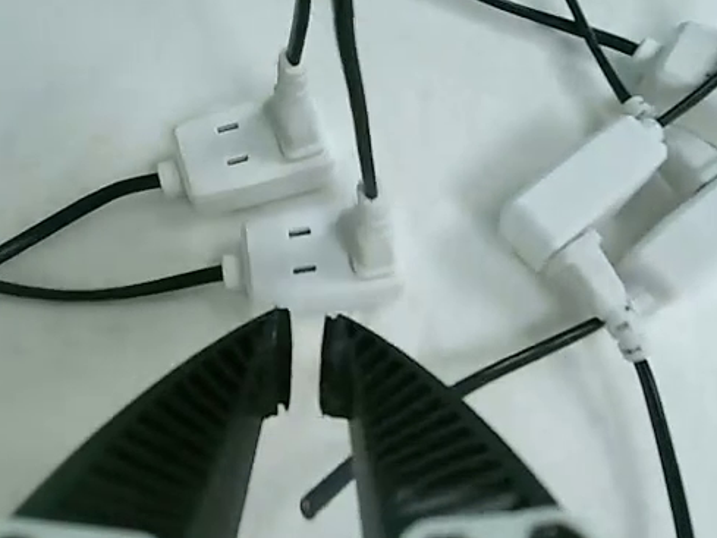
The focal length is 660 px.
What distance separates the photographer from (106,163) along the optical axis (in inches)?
8.98

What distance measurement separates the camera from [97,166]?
0.228 meters

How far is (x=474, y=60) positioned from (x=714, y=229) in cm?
9.8

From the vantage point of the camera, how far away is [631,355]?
8.03 inches

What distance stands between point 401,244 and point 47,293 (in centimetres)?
11.7

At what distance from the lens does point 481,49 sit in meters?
0.245

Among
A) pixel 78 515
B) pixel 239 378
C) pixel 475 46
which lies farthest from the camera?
pixel 475 46

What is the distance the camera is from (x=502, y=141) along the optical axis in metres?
0.235

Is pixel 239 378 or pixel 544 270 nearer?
pixel 239 378

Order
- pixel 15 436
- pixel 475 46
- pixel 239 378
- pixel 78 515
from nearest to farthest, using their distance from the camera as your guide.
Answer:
pixel 78 515, pixel 239 378, pixel 15 436, pixel 475 46

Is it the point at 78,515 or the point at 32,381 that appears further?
the point at 32,381

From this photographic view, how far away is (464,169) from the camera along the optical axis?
0.761 ft

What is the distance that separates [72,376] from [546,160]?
174mm

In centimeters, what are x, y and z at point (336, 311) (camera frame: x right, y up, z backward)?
(-0.7, -1.4, -21.6)

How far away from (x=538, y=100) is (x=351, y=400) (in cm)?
16.0

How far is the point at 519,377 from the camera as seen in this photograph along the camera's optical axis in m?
0.215

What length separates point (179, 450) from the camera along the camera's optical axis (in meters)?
0.096

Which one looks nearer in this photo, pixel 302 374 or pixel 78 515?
pixel 78 515

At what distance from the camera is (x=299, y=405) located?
0.211 meters

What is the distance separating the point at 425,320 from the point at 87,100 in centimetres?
14.4

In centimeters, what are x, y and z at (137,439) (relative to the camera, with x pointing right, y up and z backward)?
(-3.2, -2.5, -9.7)

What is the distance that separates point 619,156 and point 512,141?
0.041 m

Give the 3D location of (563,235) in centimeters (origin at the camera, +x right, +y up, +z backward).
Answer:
(5.9, 1.0, -19.7)
